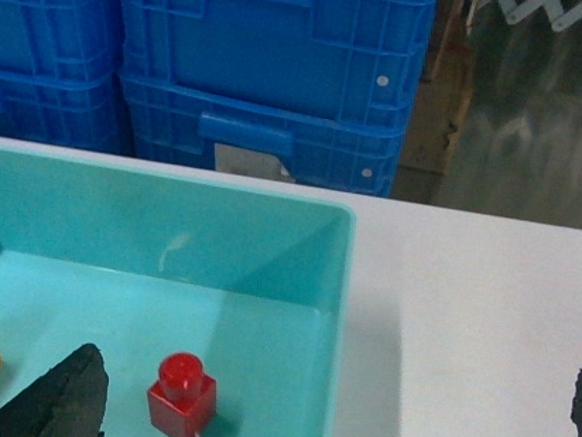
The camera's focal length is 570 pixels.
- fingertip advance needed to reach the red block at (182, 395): 160 millimeters
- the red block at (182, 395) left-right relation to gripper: left
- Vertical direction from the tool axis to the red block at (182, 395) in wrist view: down
